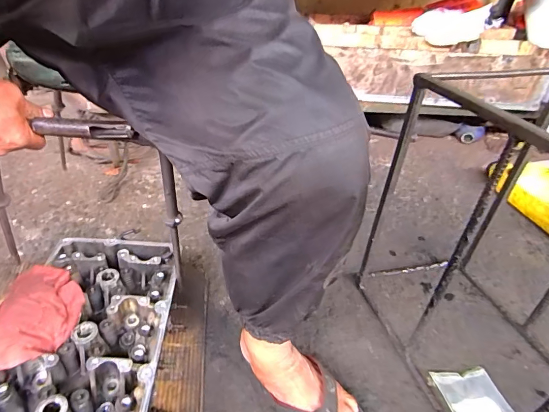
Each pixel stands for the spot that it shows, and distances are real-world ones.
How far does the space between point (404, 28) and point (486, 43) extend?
26.1 cm

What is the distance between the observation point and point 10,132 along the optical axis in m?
0.354

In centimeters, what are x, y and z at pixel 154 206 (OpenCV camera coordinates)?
(-31.1, 0.1, 92.2)

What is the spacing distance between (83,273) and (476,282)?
0.772 metres

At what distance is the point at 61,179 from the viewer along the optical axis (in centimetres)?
96.9

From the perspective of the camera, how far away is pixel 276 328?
456 mm

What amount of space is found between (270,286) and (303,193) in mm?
156

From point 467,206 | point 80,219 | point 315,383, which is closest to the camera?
point 315,383

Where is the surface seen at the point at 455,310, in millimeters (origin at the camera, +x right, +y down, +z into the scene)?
(336, 201, 770)

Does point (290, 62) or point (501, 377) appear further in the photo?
point (501, 377)

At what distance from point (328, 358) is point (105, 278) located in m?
0.389

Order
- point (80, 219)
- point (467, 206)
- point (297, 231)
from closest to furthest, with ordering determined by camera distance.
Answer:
point (297, 231) → point (80, 219) → point (467, 206)

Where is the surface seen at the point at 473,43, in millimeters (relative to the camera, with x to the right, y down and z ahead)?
(591, -496, 1240)

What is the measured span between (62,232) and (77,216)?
2.36 inches

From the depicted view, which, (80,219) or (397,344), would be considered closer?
(397,344)

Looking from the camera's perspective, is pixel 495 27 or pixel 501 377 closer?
pixel 501 377

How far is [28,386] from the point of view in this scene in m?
0.441

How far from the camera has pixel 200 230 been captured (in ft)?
2.831

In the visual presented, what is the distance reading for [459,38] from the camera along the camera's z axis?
127.0 centimetres

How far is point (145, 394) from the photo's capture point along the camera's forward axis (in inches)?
16.86

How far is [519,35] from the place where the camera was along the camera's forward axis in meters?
1.351

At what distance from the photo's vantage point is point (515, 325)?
2.481ft

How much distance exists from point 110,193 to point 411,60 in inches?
36.39
